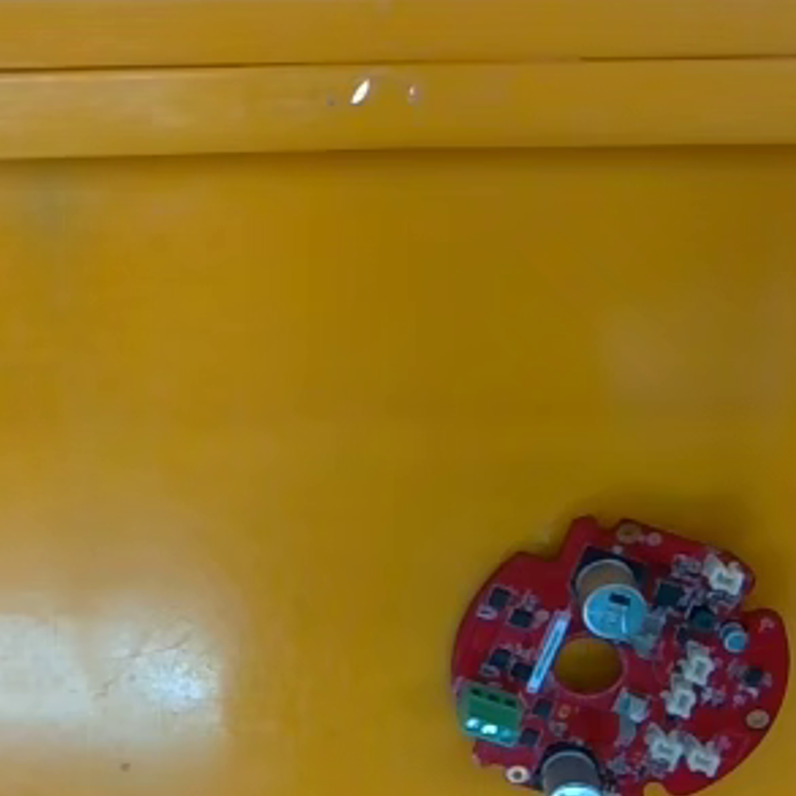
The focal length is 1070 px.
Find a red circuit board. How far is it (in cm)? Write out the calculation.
Pixel: (675, 688)
Endpoints: (472, 750), (749, 594)
Apparent size = √((749 - 472)² + (750 - 594)²) = 318 px
Real size ≈ 8.9 cm
Depth = focal length · real size / apparent size = 1070 · 8.9 / 318 = 29.9 cm
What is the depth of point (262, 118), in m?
0.188
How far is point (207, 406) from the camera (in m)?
0.278
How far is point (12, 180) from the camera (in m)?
0.256
